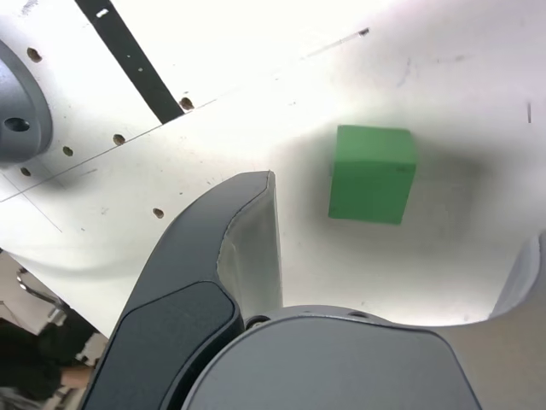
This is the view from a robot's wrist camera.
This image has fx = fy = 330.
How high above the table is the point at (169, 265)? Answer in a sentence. It's 5.5 inches up.
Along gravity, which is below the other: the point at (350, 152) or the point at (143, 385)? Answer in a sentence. It's the point at (350, 152).
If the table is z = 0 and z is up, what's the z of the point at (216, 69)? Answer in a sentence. It's 0.0 inches up.
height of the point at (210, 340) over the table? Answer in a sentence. Its height is 6.2 inches.
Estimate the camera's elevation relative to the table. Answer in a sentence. The camera is at 7.4 inches.
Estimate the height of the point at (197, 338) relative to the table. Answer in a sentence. It's 6.2 inches up.
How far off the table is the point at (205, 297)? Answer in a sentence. Its height is 5.8 inches.
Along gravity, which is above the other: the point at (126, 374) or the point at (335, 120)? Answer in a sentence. The point at (126, 374) is higher.
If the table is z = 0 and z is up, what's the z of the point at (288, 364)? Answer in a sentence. It's 6.4 inches up.
